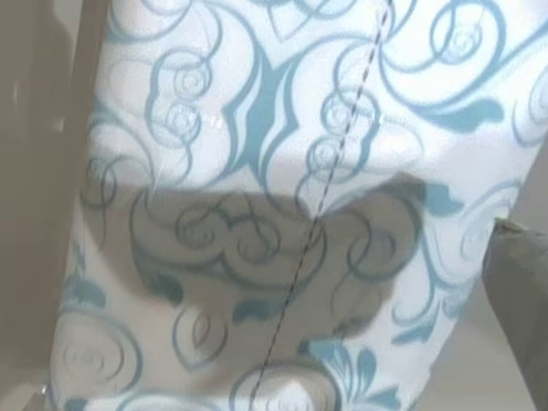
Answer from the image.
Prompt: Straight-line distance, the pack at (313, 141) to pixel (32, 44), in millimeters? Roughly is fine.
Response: 79mm.

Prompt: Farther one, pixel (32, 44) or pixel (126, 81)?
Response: Pixel (32, 44).

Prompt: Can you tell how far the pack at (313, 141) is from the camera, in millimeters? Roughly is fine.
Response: 150mm.

